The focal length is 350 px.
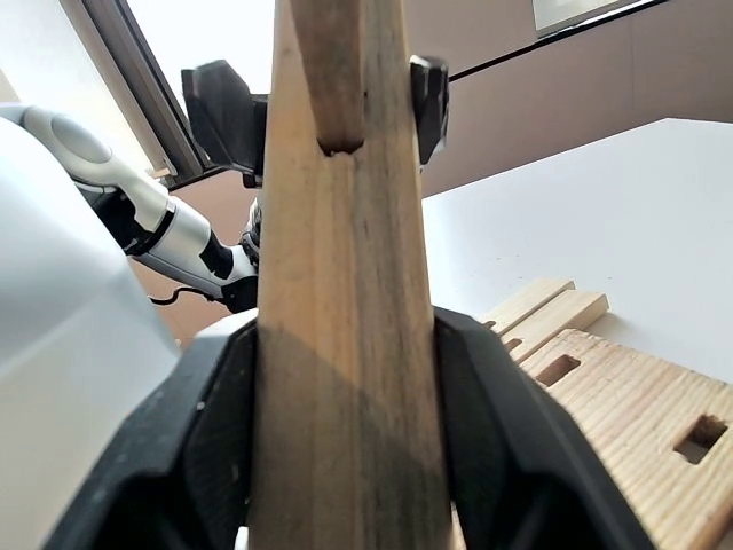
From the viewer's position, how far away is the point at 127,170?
1.030 ft

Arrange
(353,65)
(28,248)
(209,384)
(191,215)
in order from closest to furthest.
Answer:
(209,384) < (353,65) < (28,248) < (191,215)

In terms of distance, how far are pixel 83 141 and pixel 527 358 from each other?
408 millimetres

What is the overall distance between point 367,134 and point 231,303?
0.39m

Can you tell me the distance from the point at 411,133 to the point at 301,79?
1.48 inches

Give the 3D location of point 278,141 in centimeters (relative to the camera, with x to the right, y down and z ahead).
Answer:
(-2.4, -4.4, 10.1)

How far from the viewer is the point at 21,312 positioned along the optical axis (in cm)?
20.4

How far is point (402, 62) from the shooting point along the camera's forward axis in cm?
10.8

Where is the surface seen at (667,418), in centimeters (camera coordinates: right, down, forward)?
(17.7, 7.2, 20.0)

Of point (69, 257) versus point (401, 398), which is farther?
point (69, 257)

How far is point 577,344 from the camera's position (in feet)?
0.91

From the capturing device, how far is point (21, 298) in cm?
20.5

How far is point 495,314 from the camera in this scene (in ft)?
1.17

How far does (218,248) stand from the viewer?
410 millimetres

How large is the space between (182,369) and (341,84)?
0.07 metres

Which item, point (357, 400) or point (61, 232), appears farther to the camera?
point (61, 232)

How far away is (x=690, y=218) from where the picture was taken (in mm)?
401

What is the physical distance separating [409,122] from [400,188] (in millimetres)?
24

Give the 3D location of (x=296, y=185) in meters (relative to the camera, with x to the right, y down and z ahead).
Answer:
(-0.017, -0.030, 0.094)

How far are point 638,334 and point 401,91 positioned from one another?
0.990ft

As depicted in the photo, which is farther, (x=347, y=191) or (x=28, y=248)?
(x=28, y=248)

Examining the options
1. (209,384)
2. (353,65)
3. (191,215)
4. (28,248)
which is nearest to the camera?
(209,384)

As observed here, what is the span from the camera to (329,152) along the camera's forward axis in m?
0.10
